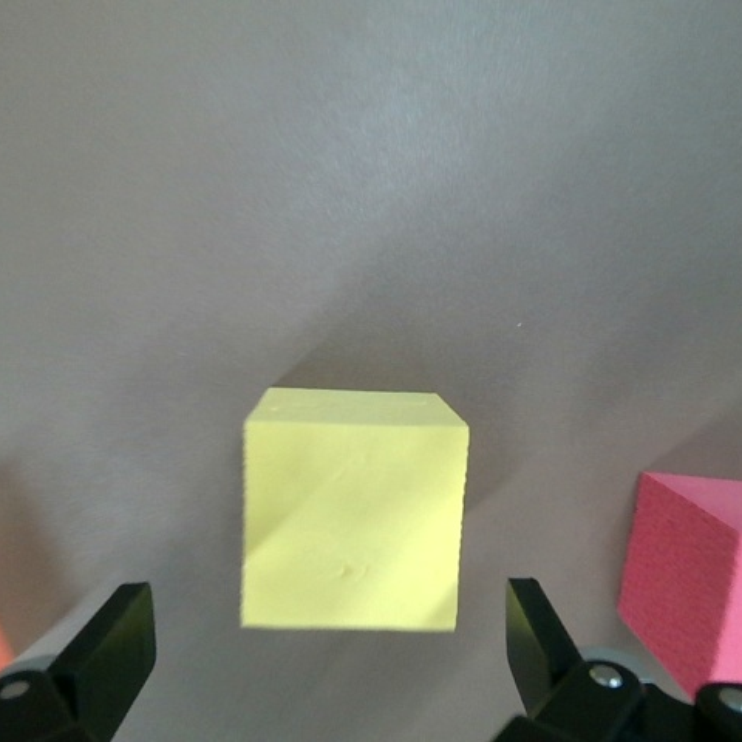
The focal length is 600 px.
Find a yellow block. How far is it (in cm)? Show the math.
Location: (354, 472)
Edge pixels: (245, 507), (461, 511)
Size in the image = √((461 − 245)² + (511 − 507)²) = 216 px
Real size ≈ 6.0 cm
Depth = focal length × real size ÷ size in the image = 600 × 6.0 ÷ 216 = 16.7 cm
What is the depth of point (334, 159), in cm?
21.2
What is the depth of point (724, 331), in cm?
22.7
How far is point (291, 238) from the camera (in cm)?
21.5
